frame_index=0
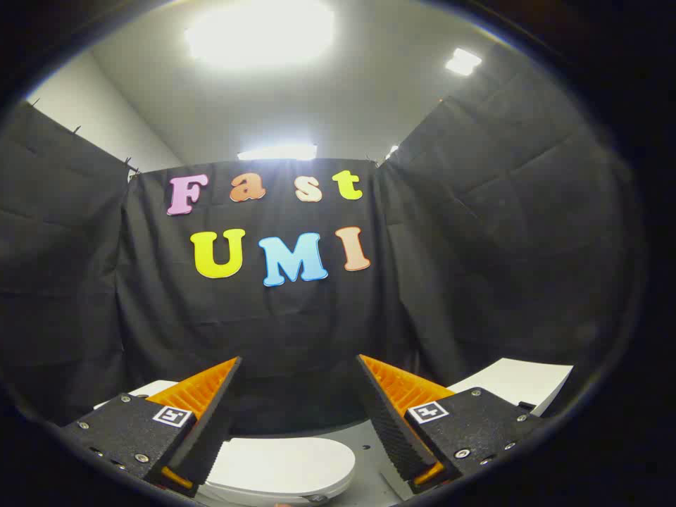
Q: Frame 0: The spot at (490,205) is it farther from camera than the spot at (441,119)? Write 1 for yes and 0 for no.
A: 0
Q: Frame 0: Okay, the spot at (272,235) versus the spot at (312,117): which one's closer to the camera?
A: Looks like the spot at (272,235).
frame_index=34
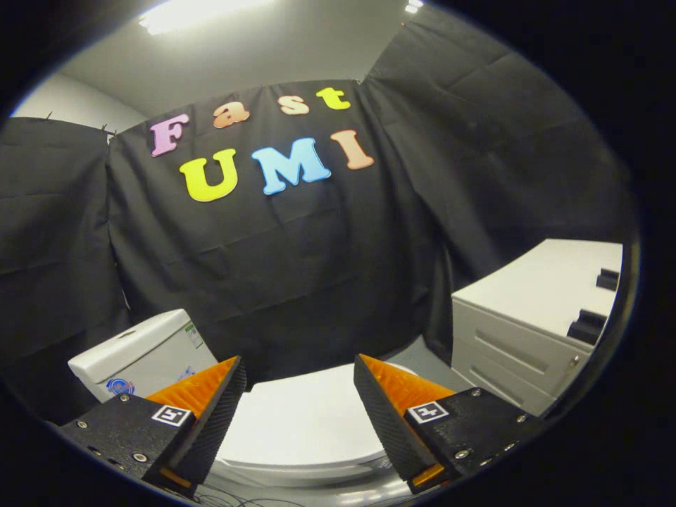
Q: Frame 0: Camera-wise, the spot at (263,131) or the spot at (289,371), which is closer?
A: The spot at (289,371) is nearer.
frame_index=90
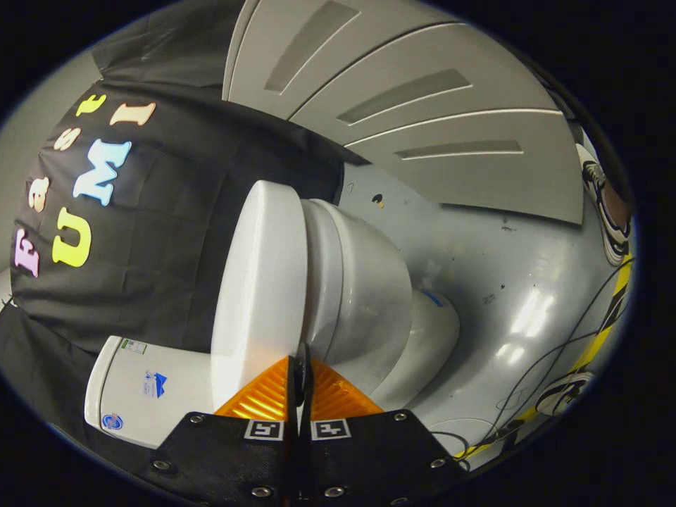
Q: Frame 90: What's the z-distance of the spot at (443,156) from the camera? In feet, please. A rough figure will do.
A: About 1 foot.
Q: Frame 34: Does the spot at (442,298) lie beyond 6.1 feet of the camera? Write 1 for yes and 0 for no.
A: 0
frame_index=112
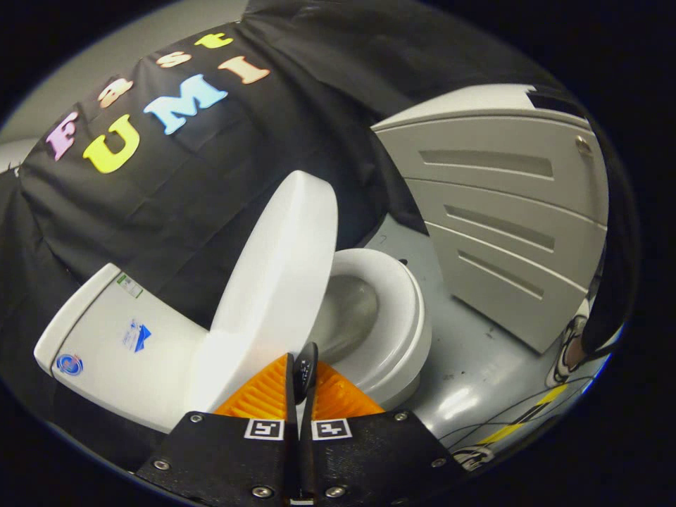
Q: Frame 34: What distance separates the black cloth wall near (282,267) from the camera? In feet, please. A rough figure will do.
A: Around 3 feet.
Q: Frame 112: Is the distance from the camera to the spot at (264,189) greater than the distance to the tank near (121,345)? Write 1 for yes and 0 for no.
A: 1
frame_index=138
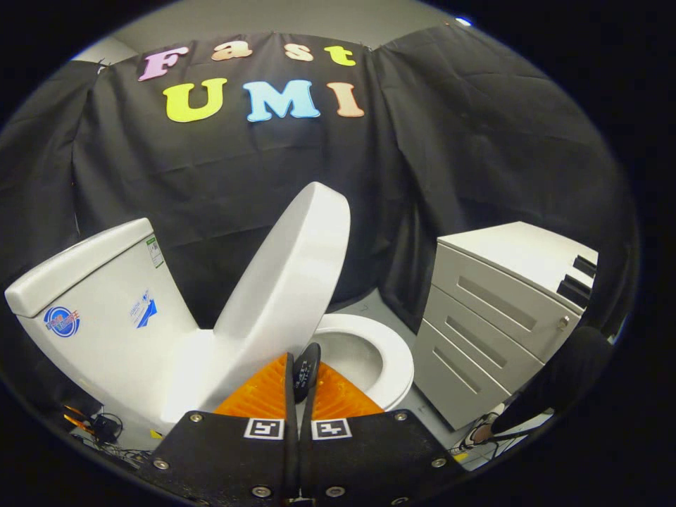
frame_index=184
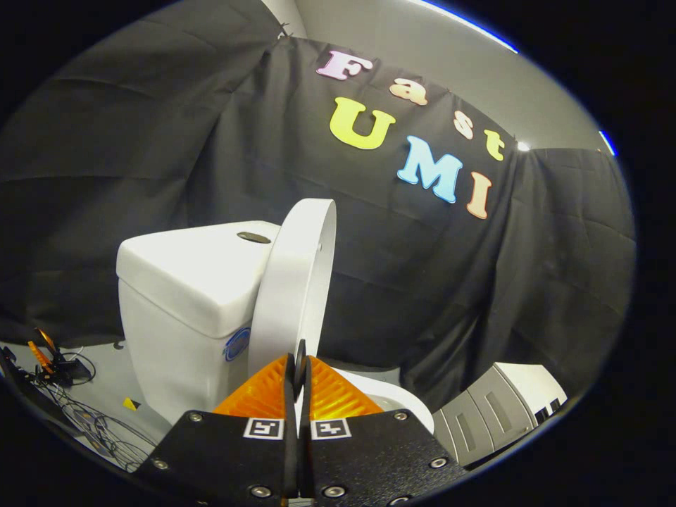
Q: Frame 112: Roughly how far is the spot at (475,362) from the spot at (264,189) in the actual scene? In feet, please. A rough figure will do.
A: 3 feet or so.
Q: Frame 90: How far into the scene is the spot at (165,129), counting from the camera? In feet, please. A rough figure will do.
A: Maybe 2 feet.
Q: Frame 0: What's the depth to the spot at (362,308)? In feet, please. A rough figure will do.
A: The depth is 4 feet.
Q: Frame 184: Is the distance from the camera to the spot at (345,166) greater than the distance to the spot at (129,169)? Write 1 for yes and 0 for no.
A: 1
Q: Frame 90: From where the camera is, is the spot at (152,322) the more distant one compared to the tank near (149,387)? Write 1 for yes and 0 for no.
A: 1
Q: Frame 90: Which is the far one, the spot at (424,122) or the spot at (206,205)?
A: I'd go with the spot at (206,205).
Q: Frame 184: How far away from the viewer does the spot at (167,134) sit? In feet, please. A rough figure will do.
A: About 2 feet from the camera.
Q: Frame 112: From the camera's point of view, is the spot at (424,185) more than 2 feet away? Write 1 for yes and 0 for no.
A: 0
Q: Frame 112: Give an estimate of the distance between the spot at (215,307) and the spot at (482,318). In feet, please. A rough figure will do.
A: 3 feet
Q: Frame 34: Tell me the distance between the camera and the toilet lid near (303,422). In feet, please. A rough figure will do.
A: It's roughly 1 foot from the lens.
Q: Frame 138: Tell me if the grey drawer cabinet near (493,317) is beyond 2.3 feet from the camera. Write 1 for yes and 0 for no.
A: 0
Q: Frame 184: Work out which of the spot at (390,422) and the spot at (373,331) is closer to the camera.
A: Looks like the spot at (390,422).
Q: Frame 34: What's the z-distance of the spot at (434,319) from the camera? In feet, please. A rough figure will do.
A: Somewhere near 4 feet.
